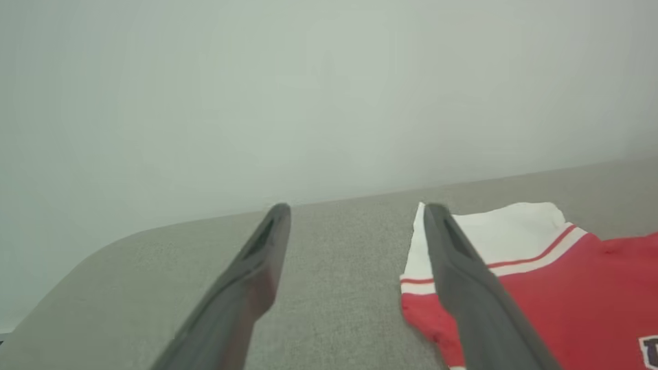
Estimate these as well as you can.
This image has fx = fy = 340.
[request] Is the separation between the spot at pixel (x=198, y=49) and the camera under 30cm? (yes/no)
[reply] no
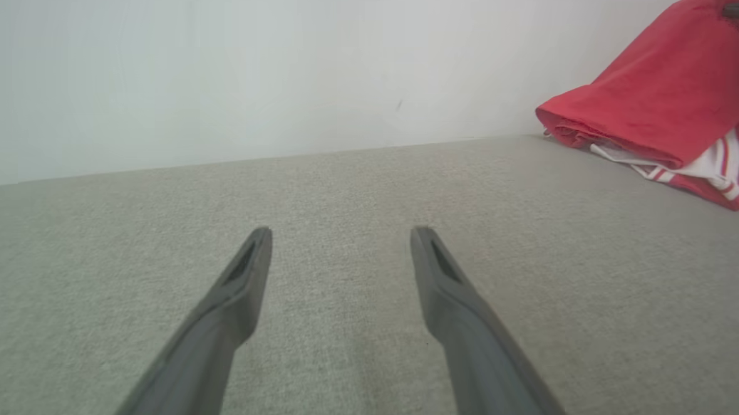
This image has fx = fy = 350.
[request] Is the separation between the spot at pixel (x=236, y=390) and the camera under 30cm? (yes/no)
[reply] yes
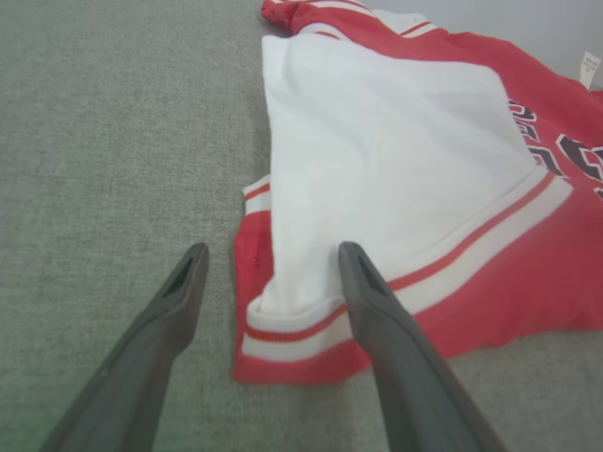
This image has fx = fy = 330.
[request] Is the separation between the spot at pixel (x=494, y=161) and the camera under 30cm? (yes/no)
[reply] yes
